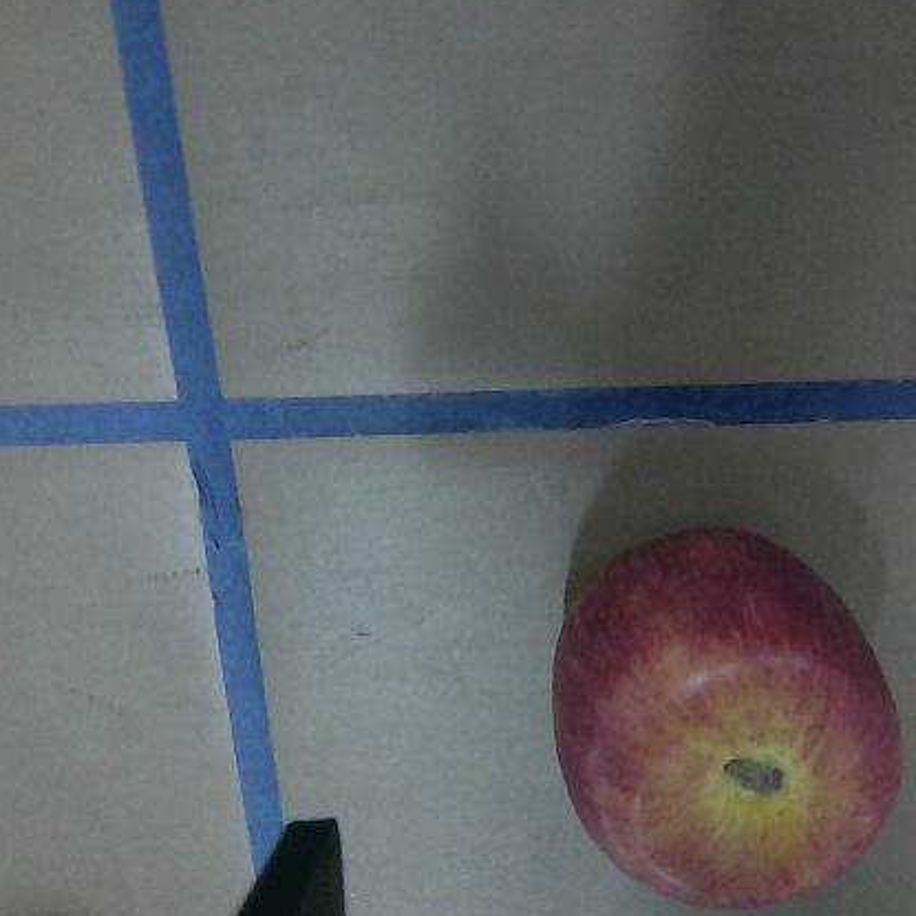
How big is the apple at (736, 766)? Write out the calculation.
True size ≈ 8.0 cm
Edges: (661, 540), (782, 902)
Apparent size = √((782 - 661)² + (902 - 540)²) = 382 px
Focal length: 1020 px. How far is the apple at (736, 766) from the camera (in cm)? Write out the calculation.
Distance from the camera = focal length · true size / apparent size = 1020 · 8.0 / 382 = 21.4 cm
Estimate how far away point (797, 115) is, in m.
0.22
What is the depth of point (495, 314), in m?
0.23
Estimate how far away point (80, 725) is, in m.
0.27
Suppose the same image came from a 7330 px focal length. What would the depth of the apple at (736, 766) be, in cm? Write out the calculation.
Distance from the camera = focal length · true size / apparent size = 7330 · 8.0 / 382 = 153.5 cm
